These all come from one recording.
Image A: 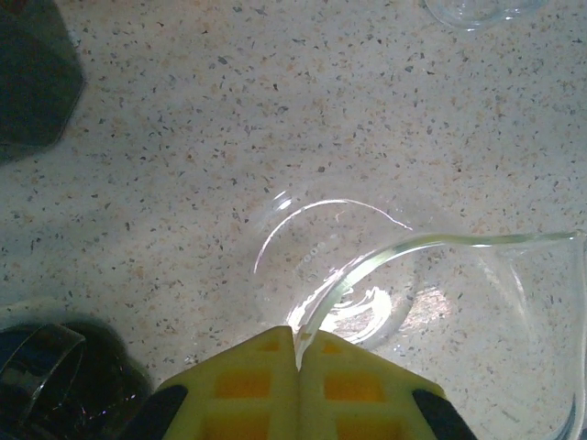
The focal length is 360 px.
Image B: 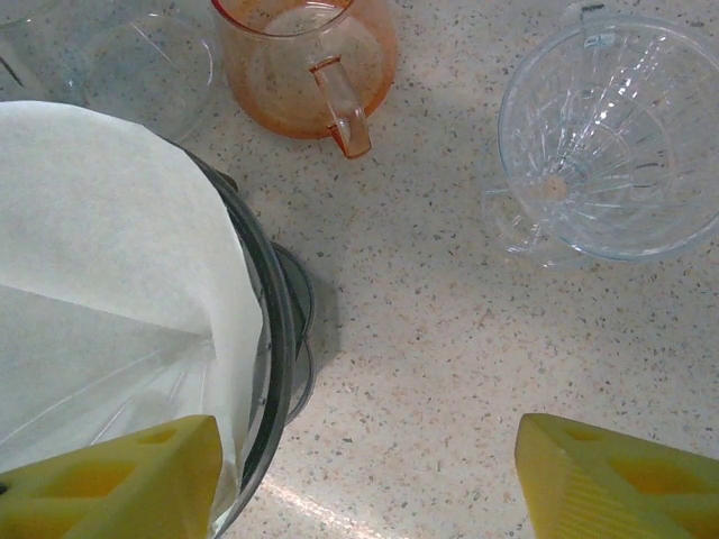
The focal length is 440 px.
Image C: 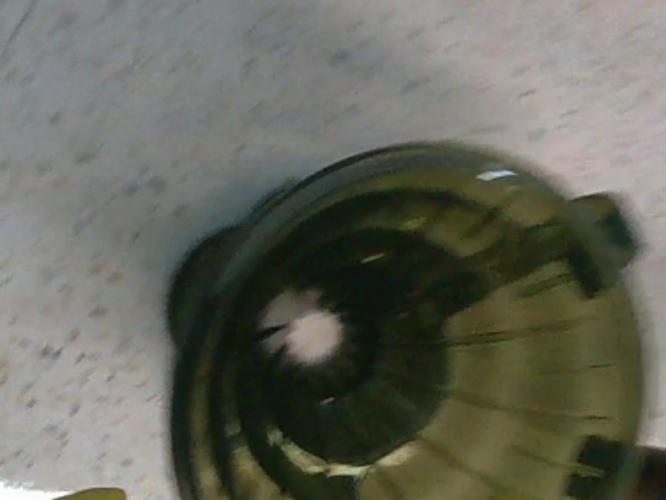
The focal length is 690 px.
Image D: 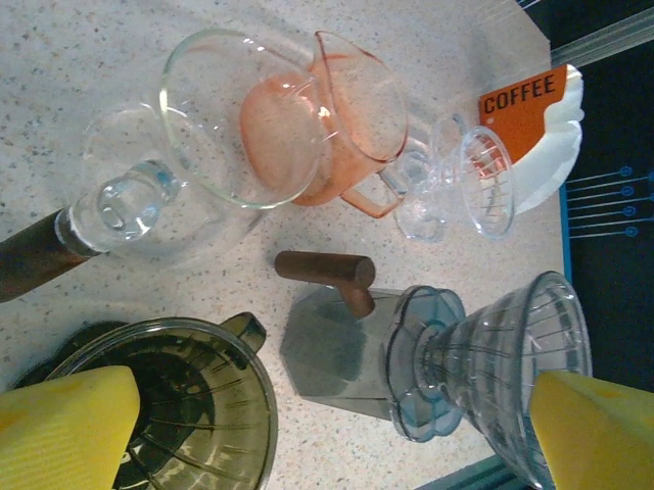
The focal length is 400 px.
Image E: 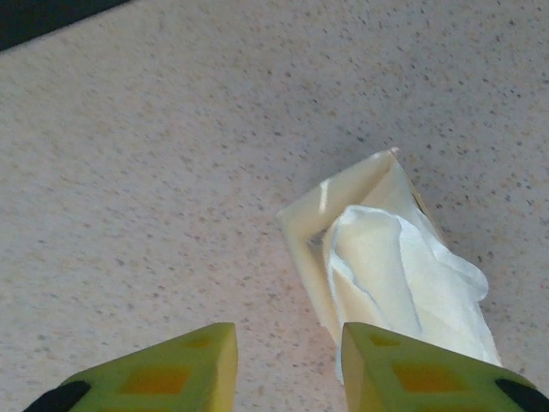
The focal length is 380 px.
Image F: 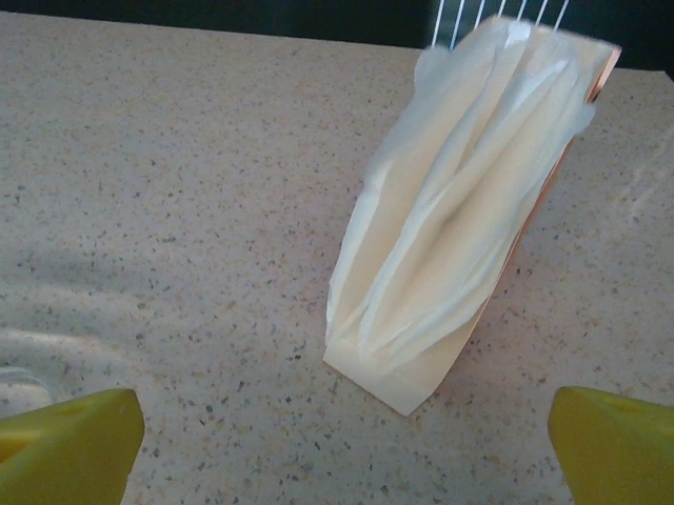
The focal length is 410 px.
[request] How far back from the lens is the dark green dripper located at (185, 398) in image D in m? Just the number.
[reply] 0.208
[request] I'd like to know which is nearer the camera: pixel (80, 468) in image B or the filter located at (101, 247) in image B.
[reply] pixel (80, 468) in image B
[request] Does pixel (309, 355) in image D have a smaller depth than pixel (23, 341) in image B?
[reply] no
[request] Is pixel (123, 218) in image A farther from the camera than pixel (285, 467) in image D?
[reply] no
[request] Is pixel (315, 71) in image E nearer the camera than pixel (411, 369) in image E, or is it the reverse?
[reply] pixel (411, 369) in image E
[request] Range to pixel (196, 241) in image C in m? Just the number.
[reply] 0.203
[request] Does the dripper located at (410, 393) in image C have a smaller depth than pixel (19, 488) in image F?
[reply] no
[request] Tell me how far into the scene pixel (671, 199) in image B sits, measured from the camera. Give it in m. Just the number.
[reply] 0.195
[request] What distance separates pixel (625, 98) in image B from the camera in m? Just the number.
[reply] 0.205
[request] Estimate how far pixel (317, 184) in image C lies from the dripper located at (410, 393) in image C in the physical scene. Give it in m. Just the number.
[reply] 0.092
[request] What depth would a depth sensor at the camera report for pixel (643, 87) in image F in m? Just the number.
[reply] 0.381
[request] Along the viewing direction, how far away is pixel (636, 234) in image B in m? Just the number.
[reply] 0.187
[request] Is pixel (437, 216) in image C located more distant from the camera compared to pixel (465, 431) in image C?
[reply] no
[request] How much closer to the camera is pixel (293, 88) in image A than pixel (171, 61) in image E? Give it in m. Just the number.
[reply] 0.118
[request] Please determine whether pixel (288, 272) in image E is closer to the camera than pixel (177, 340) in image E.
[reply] no
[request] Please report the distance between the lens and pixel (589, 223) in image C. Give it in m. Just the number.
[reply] 0.150
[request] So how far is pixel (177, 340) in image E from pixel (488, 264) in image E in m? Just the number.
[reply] 0.207
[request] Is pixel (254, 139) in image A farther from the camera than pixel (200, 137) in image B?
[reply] no
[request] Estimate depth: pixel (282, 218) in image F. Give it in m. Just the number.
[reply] 0.247
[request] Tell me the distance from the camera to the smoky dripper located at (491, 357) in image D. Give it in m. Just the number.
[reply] 0.178
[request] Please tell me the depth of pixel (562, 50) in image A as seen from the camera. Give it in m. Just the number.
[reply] 0.195
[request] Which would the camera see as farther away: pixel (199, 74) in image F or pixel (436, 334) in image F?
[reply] pixel (199, 74) in image F
